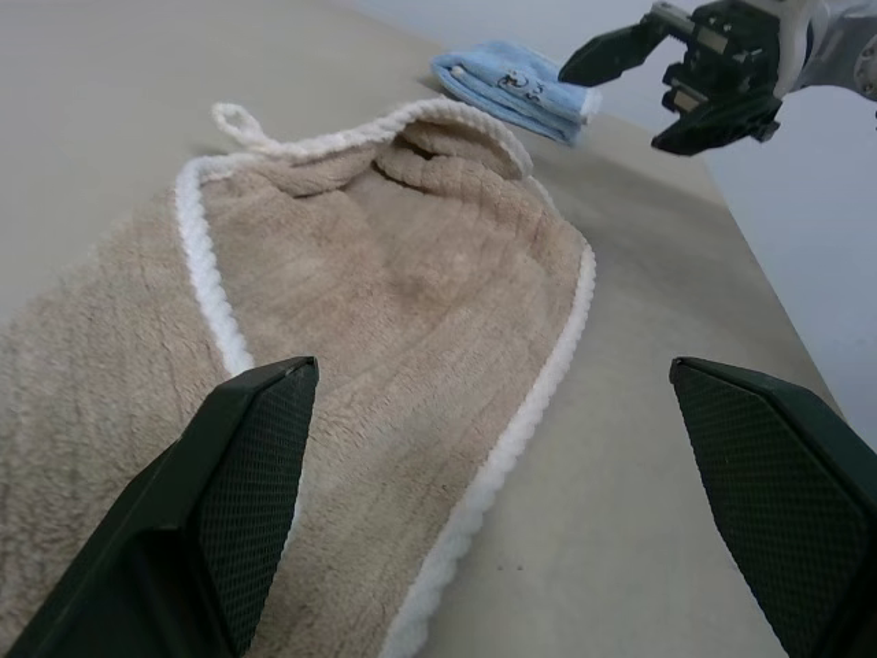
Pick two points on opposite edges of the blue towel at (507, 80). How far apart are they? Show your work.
True size ≈ 13.8 cm
Edge pixels: (450, 52), (587, 120)
Size in pixels = √((587 − 450)² + (120 − 52)²) = 153 px
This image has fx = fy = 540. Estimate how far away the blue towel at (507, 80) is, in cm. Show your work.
Distance = focal length × true size / size in pixels = 540 × 13.8 / 153 = 48.7 cm
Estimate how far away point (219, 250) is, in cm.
20.3
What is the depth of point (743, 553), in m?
0.079
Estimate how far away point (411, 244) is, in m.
0.254
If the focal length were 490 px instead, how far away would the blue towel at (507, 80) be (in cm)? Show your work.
Distance = focal length × true size / size in pixels = 490 × 13.8 / 153 = 44.2 cm
